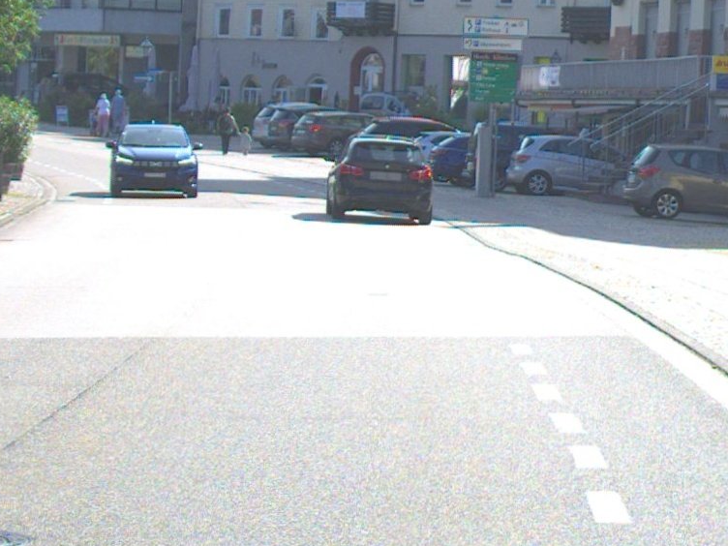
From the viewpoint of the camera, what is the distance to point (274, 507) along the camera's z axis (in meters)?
13.5

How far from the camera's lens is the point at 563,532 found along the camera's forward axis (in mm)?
12594

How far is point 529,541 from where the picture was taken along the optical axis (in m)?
12.5

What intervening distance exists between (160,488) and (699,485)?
233cm

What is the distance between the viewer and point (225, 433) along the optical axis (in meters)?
16.9

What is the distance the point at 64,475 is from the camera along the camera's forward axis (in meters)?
14.7

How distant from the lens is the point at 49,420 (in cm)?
1755

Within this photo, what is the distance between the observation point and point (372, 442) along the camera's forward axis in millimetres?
16316

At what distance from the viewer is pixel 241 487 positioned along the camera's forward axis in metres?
14.3

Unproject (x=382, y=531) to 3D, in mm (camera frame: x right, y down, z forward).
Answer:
(73, 978, 12688)

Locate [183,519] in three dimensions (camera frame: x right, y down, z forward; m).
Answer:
(-0.71, 0.96, 13.19)

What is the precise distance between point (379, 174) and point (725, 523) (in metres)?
45.8

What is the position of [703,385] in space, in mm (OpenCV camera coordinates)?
(2050, 681, 19997)

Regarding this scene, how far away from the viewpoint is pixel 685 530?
12818 mm
